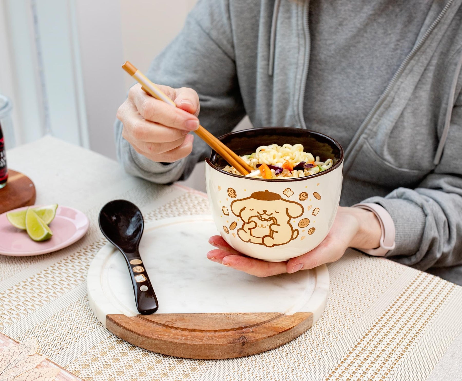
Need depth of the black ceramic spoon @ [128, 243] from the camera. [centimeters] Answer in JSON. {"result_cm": 77.6}
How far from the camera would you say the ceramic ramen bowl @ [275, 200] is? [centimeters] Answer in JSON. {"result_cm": 66.4}
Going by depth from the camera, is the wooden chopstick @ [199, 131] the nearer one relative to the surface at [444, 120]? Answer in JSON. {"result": true}
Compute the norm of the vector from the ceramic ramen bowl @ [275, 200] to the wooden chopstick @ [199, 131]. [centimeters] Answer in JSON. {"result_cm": 11.4}
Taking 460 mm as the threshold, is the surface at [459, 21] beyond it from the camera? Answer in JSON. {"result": true}
